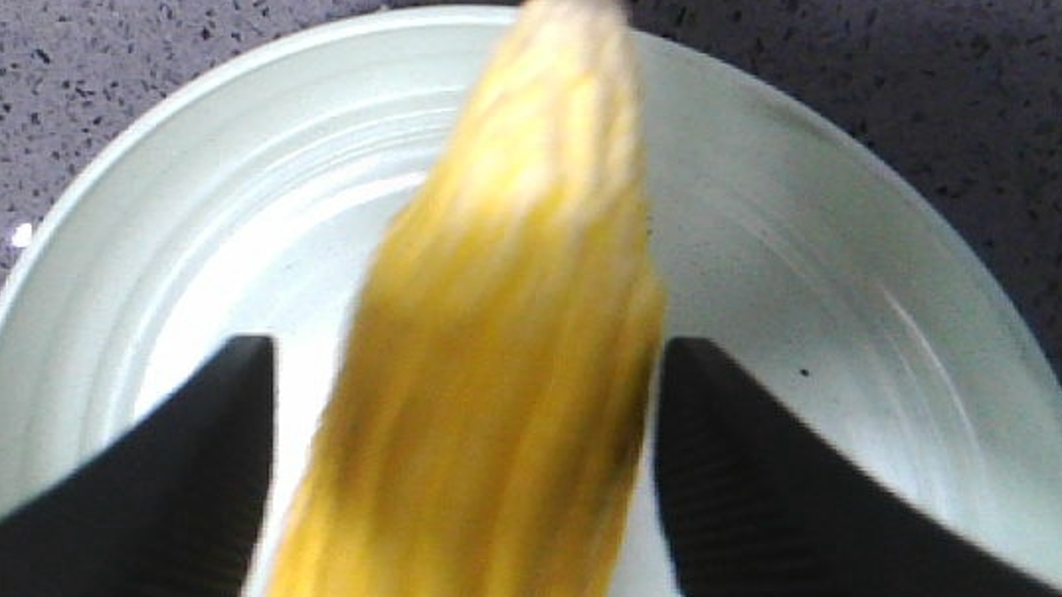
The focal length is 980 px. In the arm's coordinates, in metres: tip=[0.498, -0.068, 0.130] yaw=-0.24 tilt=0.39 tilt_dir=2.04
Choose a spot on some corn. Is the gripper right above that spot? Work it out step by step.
Corn: at (453, 530)
Spot straight below the gripper: (474, 411)
Offset right in the picture ≈ 0.001 m
Offset up in the picture ≈ -0.010 m
Picture right, in the arm's axes = (cos(yaw), sin(yaw)) = (cos(-0.24), sin(-0.24)) = (0.971, -0.238)
Picture up, in the arm's axes = (-sin(yaw), cos(yaw)) = (0.238, 0.971)
Move = offset right · picture right + offset up · picture up = 0.001 · (0.971, -0.238) + (-0.010) · (0.238, 0.971) = (-0.001, -0.010) m
New position = tip + move = (0.498, -0.068) + (-0.001, -0.010) = (0.497, -0.078) m
Distance to move = √((-0.001)² + (-0.010)²) = 0.010 m
Lined up (within 0.02 m)? 0.010 < 0.02, so yes
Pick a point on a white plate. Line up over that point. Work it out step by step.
White plate: at (232, 214)
Spot straight below the gripper: (474, 411)
Offset right in the picture ≈ -0.065 m
Offset up in the picture ≈ 0.014 m
Picture right, in the arm's axes = (cos(yaw), sin(yaw)) = (cos(-0.24), sin(-0.24)) = (0.971, -0.238)
Picture up, in the arm's axes = (-sin(yaw), cos(yaw)) = (0.238, 0.971)
Move = offset right · picture right + offset up · picture up = -0.065 · (0.971, -0.238) + 0.014 · (0.238, 0.971) = (-0.060, 0.029) m
New position = tip + move = (0.498, -0.068) + (-0.060, 0.029) = (0.438, -0.039) m
Distance to move = √((-0.060)² + 0.029²) = 0.067 m
Lined up before moving (within 0.02 m)? 0.067 ≥ 0.02, so no
